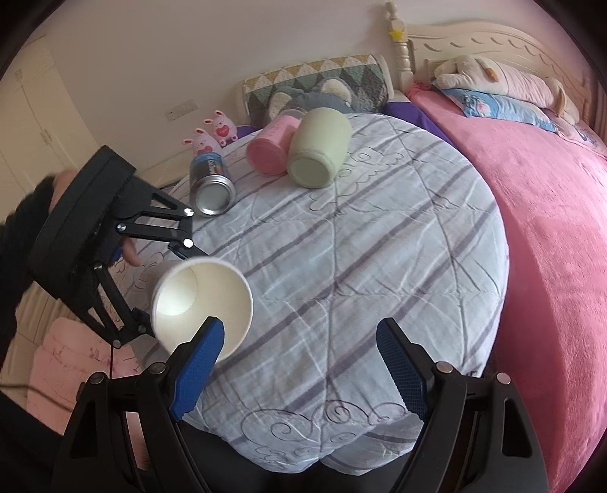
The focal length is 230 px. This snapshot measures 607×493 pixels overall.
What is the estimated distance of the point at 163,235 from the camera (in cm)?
17.3

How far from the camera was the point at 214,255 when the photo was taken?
0.841 feet

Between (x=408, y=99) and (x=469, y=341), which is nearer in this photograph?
(x=469, y=341)

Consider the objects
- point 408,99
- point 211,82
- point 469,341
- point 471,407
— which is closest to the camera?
point 471,407

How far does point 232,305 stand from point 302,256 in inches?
3.25

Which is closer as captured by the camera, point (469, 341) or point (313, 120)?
point (469, 341)

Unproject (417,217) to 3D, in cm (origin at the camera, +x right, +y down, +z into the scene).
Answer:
(11.7, -4.2, 20.8)

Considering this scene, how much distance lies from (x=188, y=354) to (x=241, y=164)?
0.372 metres

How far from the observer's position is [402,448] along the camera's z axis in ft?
0.506

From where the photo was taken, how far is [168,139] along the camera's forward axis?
127.6 centimetres

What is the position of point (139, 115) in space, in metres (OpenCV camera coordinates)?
(-1.097, -0.995, 1.096)

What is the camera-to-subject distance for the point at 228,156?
1.389ft

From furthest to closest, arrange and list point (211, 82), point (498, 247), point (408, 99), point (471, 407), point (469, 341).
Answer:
point (211, 82)
point (408, 99)
point (498, 247)
point (469, 341)
point (471, 407)

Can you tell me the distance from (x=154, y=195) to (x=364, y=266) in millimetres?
191

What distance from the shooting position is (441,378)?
6.4cm

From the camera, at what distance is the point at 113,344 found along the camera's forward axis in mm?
136

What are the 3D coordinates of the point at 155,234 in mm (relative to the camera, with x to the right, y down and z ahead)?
(-120, -21, 168)

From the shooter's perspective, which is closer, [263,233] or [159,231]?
[159,231]

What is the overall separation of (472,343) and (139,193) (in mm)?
290

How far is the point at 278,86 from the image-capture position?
85.1 centimetres

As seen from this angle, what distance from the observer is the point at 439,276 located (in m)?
0.166

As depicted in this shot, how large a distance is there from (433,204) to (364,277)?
0.385 feet

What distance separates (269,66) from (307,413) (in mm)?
1348
